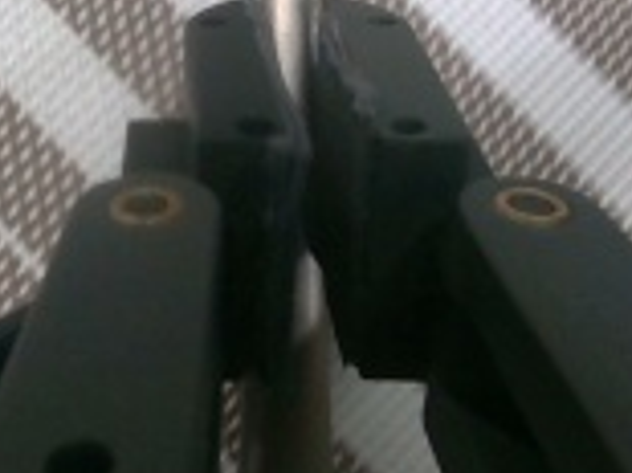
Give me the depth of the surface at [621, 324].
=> The depth is 2.7 inches.
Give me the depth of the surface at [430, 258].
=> The depth is 3.3 inches.
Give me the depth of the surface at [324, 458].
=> The depth is 3.7 inches.
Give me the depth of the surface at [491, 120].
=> The depth is 4.5 inches.
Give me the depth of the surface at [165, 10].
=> The depth is 4.3 inches.
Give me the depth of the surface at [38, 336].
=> The depth is 2.5 inches.
